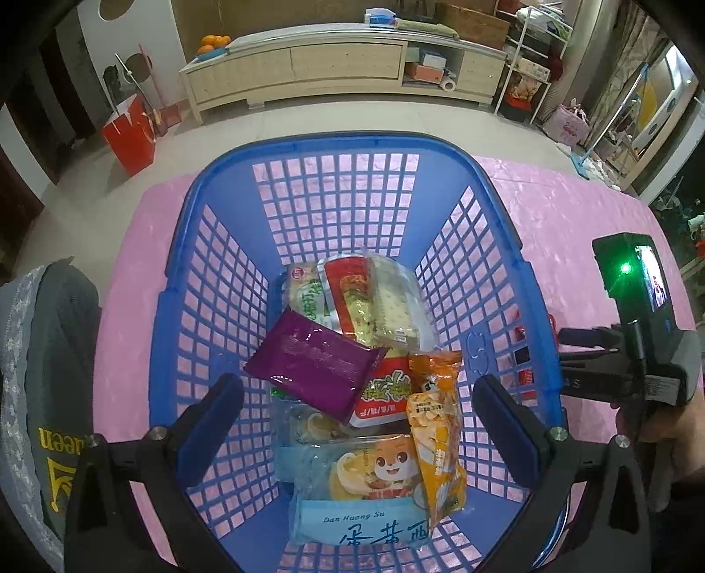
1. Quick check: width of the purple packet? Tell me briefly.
Somewhere near 4.8 cm.
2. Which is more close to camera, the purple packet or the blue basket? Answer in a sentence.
That's the purple packet.
